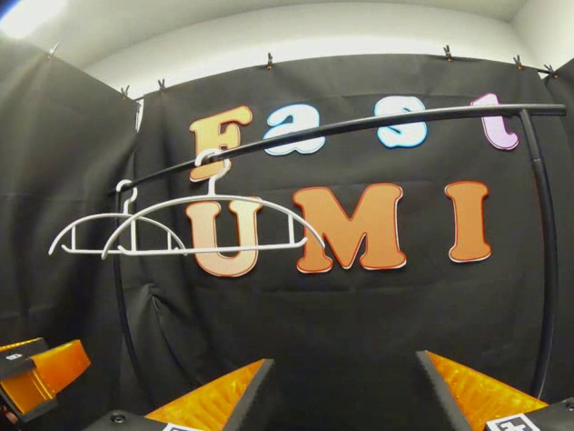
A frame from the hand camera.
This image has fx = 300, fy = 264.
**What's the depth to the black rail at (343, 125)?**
42.9 centimetres.

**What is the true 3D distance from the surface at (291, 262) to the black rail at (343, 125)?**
74.4 centimetres.

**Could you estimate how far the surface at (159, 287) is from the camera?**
124.2 centimetres.

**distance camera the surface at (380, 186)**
102.1 centimetres.

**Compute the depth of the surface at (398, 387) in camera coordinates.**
89.4 centimetres.

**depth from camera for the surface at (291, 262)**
107.8 centimetres.

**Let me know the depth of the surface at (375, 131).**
106.4 centimetres.

